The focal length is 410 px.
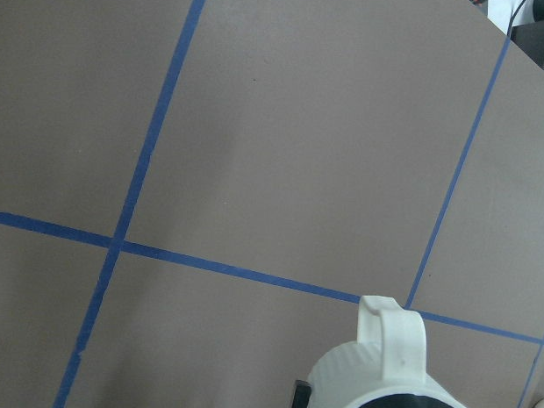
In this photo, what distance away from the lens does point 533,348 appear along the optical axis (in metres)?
0.74

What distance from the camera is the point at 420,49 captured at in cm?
48.4

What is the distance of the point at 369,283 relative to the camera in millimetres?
513

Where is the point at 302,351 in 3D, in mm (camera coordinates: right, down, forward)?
(36, 174, 479)

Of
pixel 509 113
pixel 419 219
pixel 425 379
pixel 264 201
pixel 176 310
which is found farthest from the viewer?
pixel 509 113

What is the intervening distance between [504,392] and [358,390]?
2.330ft

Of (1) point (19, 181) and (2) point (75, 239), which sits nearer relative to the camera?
(1) point (19, 181)

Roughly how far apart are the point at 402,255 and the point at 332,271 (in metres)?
0.11

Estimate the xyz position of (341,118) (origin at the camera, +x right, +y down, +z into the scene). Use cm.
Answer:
(7.6, -9.3, 44.8)

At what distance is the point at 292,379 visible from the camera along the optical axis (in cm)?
48.0

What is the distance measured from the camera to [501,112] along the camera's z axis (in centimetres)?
57.7

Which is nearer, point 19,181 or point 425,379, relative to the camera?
point 425,379

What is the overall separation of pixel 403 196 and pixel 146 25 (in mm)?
350

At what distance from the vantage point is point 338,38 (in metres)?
0.43

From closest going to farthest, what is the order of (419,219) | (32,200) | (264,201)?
(32,200)
(264,201)
(419,219)

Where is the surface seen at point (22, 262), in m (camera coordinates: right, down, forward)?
(-0.199, 0.047, 0.324)

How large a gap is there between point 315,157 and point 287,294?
0.507 feet

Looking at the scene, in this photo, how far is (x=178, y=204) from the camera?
1.239 ft

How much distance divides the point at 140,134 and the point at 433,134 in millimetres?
361

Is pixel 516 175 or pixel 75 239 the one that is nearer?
pixel 75 239

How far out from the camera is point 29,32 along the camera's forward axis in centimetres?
30.1

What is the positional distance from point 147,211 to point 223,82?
136 mm

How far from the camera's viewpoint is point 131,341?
37.8cm
